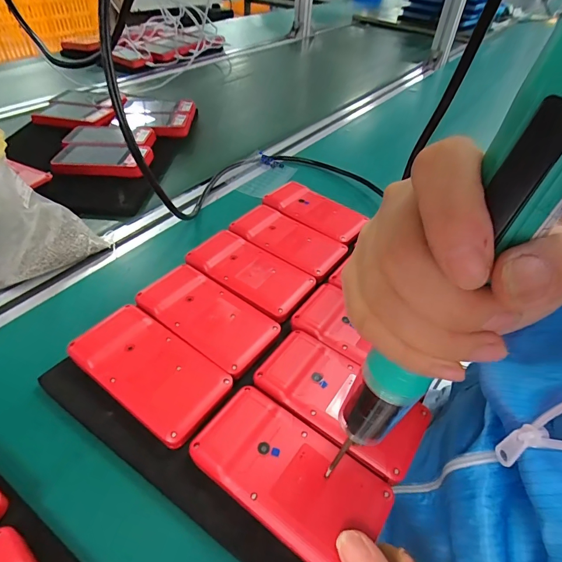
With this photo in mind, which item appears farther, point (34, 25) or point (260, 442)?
point (34, 25)

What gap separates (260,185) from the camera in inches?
20.76

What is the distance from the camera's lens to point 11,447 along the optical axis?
0.838 feet

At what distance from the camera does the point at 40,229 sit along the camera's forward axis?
0.39 metres

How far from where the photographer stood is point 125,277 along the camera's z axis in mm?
383

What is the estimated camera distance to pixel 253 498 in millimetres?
221

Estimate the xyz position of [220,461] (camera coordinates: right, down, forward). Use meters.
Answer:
(-0.038, 0.112, 0.233)

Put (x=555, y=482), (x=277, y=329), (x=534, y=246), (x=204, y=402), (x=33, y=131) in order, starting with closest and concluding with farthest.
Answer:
(x=534, y=246), (x=555, y=482), (x=204, y=402), (x=277, y=329), (x=33, y=131)

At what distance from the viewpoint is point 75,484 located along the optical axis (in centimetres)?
24.2

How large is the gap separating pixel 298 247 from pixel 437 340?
10.57 inches

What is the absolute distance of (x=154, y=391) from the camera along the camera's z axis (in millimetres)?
266

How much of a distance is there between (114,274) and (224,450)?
9.04 inches

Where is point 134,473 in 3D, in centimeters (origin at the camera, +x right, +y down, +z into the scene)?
(-9.6, 12.7, 24.7)

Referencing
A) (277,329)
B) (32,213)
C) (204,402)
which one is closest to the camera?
(204,402)

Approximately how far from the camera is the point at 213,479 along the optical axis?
233 millimetres

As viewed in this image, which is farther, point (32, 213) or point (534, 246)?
point (32, 213)

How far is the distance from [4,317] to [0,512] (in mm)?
181

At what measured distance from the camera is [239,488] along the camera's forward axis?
0.739 feet

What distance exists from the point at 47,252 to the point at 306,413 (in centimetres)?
29.9

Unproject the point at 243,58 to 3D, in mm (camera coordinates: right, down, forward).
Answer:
(-114, -684, 1153)

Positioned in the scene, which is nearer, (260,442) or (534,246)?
(534,246)

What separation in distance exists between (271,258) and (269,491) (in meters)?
0.21

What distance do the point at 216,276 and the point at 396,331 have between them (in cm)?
23.9
